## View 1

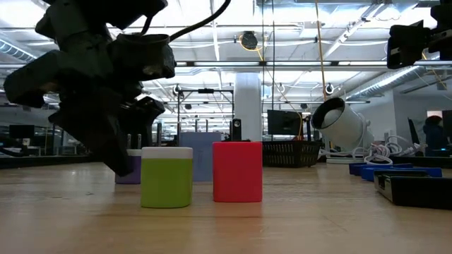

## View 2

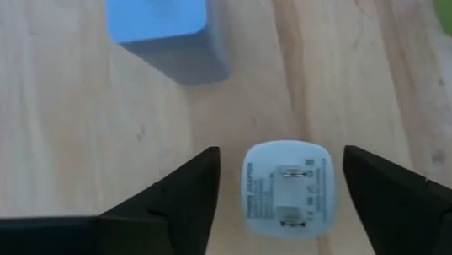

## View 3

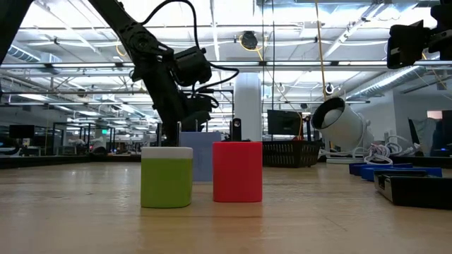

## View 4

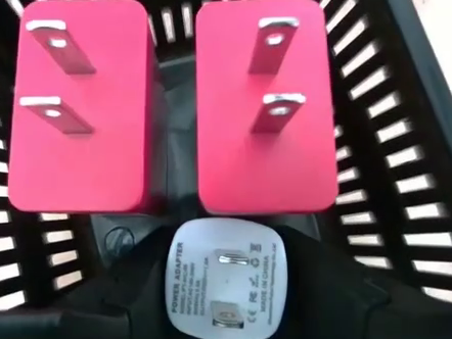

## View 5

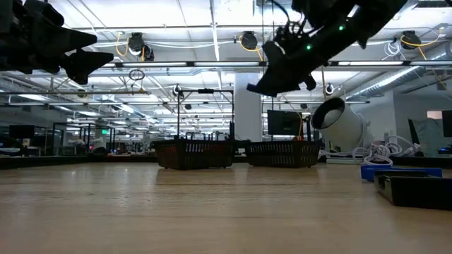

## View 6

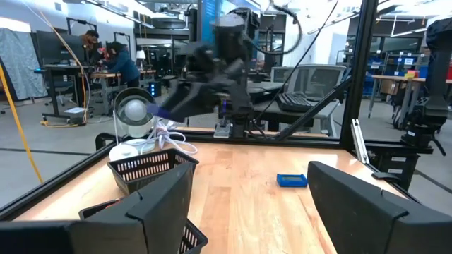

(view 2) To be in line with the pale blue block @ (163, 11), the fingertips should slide 1.3 inches to the left.
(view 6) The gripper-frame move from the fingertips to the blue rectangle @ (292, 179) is 5.3 inches to the right, 9.0 inches down and 13.9 inches forward.
